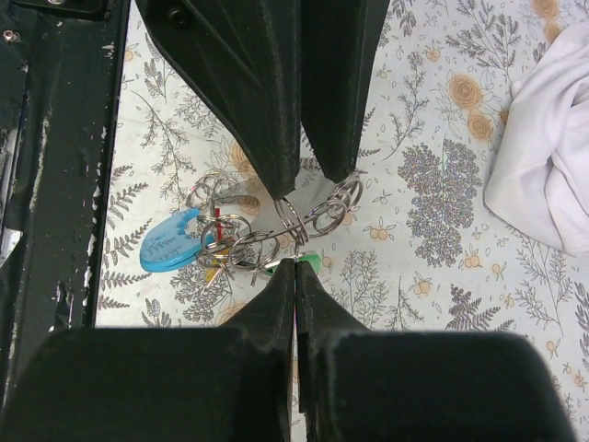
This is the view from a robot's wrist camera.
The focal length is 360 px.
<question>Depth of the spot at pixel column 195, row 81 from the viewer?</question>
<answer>12.6 centimetres</answer>
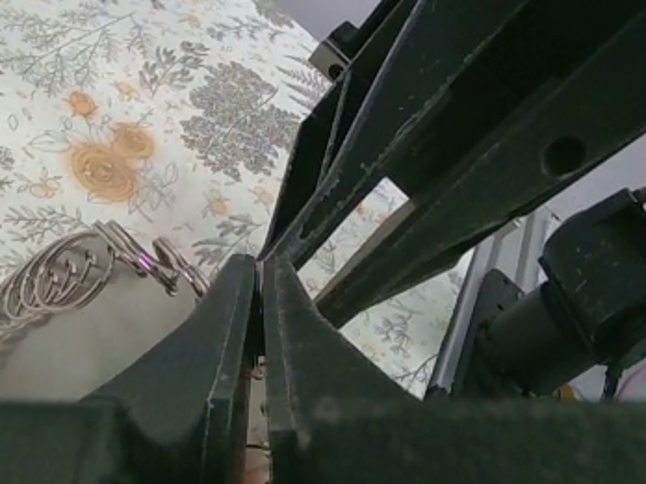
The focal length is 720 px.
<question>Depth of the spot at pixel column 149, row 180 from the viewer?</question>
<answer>42.6 centimetres</answer>
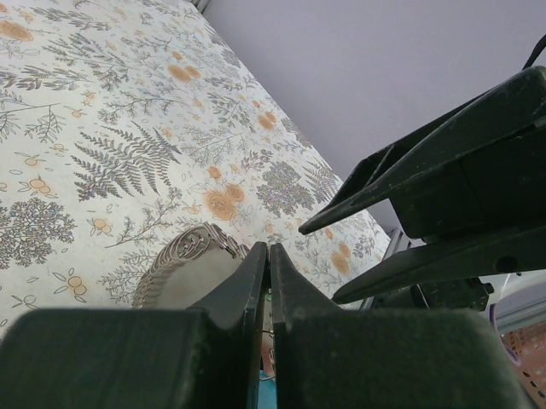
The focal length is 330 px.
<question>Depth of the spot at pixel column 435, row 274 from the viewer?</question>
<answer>15.2 centimetres</answer>
